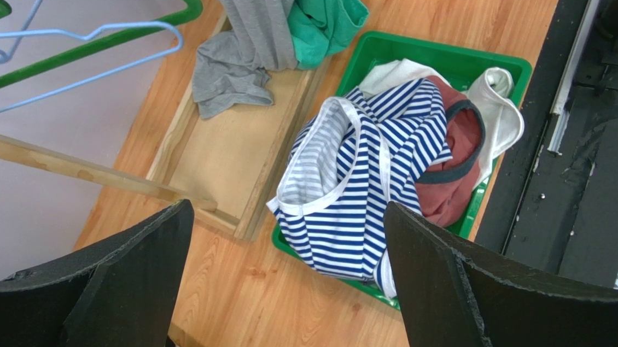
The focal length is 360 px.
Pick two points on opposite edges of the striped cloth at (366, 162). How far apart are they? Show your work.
Actual size ≈ 25.9 cm
Edges: (322, 273), (397, 87)
Apparent size = √((397 − 322)² + (273 − 87)²) = 201 px
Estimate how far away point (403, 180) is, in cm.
40.2
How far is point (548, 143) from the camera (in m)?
0.491
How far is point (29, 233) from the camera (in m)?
0.663
